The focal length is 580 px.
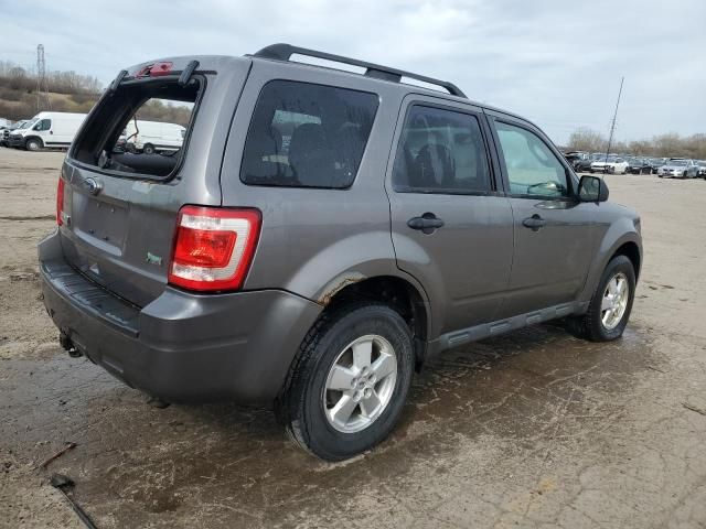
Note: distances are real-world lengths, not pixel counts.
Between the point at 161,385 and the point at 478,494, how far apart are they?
1.50 meters

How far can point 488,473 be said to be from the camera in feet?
9.30

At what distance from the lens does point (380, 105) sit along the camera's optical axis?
9.64 ft

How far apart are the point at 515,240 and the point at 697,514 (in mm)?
1708

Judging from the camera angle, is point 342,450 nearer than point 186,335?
No

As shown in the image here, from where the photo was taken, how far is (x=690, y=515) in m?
2.57

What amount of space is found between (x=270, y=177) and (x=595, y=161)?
181 ft

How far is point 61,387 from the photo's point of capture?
353cm

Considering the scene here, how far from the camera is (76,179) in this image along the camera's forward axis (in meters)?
3.10

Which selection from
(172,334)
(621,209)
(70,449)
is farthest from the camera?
(621,209)

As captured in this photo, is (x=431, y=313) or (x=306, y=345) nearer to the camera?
(x=306, y=345)

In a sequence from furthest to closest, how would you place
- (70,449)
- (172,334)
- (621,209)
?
(621,209) > (70,449) > (172,334)

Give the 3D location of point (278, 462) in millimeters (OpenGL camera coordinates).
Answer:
(-365, -970, -2840)

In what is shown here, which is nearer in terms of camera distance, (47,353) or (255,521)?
(255,521)

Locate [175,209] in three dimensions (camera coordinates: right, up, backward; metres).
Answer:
(-0.71, 0.22, -2.34)

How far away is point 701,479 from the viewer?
9.41 feet

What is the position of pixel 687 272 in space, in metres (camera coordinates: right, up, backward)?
(4.86, -0.12, -8.42)

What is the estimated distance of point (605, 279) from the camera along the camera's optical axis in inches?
185

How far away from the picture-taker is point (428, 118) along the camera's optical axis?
10.5 ft

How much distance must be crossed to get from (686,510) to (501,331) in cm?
144

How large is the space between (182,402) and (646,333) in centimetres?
454

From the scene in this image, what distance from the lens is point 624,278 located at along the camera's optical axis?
4984 millimetres

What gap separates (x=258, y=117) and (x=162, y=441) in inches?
67.5
